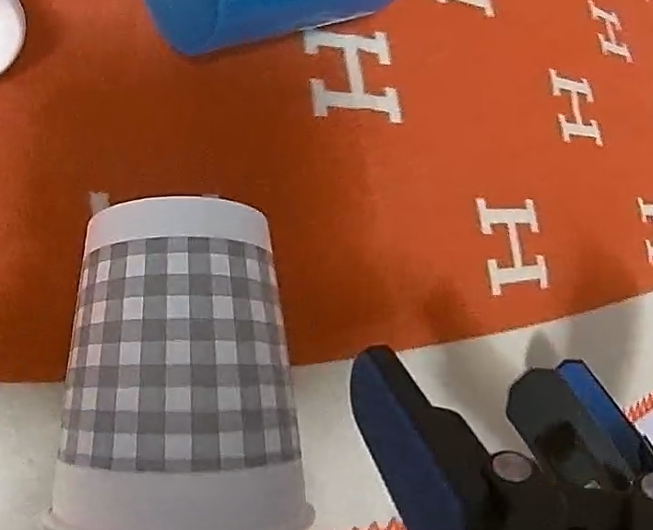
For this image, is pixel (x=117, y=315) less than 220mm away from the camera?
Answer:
Yes.
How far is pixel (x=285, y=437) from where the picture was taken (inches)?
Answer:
5.4in.
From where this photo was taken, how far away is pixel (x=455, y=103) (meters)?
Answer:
0.271m.
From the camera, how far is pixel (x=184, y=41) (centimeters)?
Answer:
18.6cm.
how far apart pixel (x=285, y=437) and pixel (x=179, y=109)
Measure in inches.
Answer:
4.9in.
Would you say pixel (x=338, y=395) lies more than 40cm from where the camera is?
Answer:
No.
